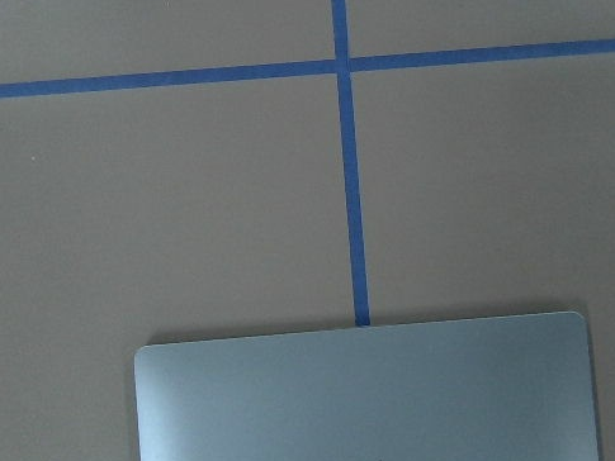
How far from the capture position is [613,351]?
41.1 cm

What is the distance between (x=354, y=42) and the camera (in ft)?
1.354

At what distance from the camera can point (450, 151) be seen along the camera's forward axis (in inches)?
16.24

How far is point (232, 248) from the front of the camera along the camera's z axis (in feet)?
1.358

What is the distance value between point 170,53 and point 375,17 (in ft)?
0.487

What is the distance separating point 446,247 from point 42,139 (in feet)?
0.970

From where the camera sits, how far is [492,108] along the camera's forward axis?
41.2 cm

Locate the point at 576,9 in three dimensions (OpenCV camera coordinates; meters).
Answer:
(0.191, -0.157, 0.411)

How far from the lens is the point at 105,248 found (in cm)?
41.4

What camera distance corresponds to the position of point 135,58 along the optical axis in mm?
414

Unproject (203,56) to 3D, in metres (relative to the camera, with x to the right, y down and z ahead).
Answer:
(-0.074, -0.124, 0.414)

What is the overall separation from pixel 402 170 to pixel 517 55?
11.6cm

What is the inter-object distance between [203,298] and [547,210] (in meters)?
0.248

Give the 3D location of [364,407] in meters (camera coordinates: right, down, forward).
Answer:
(0.038, 0.119, 0.403)

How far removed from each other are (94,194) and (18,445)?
18.2 cm

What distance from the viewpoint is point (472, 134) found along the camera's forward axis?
412 millimetres

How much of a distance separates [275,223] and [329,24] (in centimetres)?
14.7

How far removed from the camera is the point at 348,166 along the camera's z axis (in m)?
0.413
